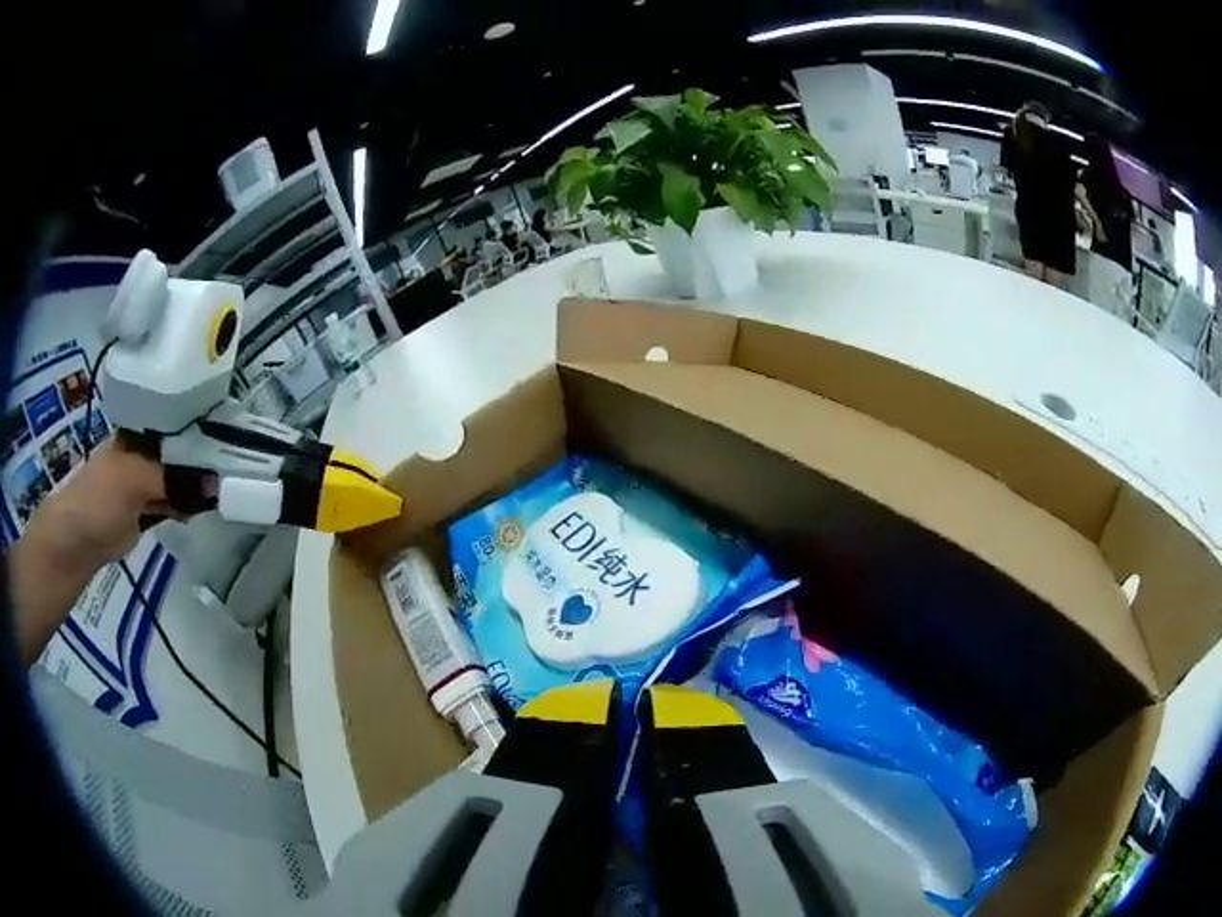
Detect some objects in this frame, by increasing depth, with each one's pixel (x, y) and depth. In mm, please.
white bottle: [443, 658]; 150 mm
green potted plant: [686, 178]; 330 mm

